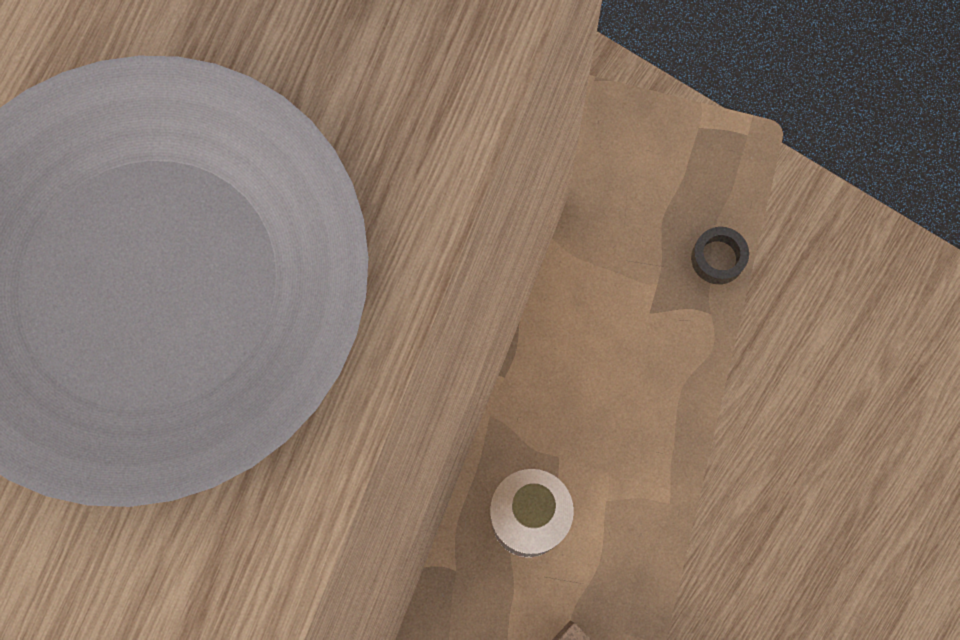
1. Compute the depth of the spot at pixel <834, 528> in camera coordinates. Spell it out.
Ninety-four centimetres
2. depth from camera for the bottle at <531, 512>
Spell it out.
Seventy-seven centimetres
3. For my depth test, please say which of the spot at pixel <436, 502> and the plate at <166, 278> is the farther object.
The spot at pixel <436, 502>
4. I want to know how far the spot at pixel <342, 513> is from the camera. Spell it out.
Forty-six centimetres
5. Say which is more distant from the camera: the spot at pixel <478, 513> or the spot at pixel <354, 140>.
The spot at pixel <478, 513>
